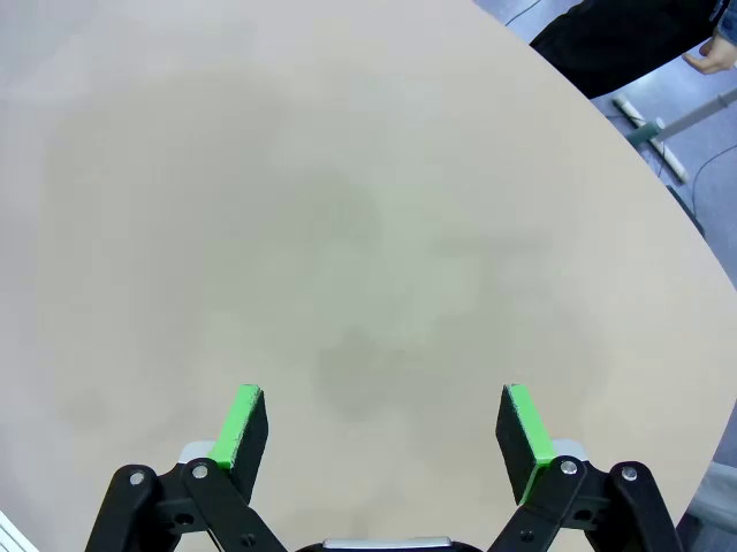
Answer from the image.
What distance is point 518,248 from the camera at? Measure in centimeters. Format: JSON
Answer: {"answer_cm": 29.0}
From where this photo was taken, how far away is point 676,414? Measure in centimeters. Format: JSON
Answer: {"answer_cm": 30.6}
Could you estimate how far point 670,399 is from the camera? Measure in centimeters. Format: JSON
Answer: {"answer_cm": 30.6}
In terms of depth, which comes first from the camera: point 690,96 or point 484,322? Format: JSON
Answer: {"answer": "point 484,322"}
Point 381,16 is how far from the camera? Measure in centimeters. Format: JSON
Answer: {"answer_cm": 29.5}
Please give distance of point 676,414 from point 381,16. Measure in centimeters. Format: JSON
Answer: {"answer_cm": 44.4}
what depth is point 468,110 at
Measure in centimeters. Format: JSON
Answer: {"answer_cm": 29.7}
